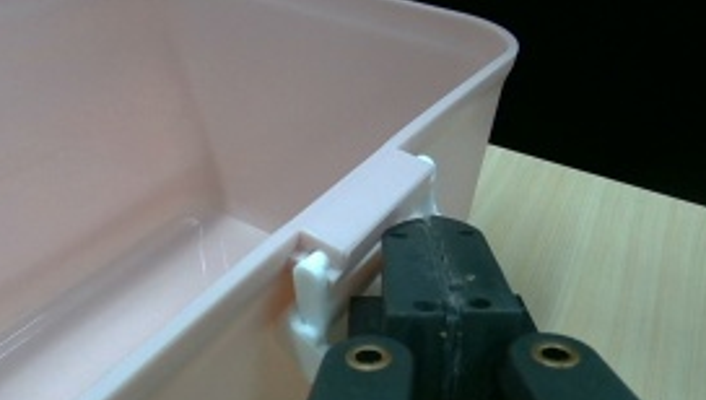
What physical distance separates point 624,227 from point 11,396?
30.9 centimetres

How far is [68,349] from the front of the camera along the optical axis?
0.229 metres

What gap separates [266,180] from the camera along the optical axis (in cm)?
28.0

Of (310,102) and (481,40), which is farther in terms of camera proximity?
(310,102)

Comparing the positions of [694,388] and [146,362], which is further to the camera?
[694,388]

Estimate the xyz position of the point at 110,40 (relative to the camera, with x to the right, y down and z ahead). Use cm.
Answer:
(-10.0, -6.6, 24.1)

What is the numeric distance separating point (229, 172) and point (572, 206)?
199mm

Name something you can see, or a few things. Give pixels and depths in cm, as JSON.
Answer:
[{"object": "box", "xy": [27, 149], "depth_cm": 22.4}]

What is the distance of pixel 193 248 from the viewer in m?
0.283

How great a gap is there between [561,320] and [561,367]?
0.207 metres

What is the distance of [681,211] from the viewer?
334 millimetres

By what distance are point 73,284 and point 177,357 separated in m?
0.211

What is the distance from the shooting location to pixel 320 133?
24.7 centimetres

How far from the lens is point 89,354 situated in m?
0.228

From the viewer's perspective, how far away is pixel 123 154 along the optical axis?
26.0 centimetres

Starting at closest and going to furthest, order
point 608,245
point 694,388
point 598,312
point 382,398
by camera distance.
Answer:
point 382,398 → point 694,388 → point 598,312 → point 608,245

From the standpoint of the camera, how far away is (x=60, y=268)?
0.816ft

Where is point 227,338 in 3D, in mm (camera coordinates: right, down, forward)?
(-17, 19, 78)
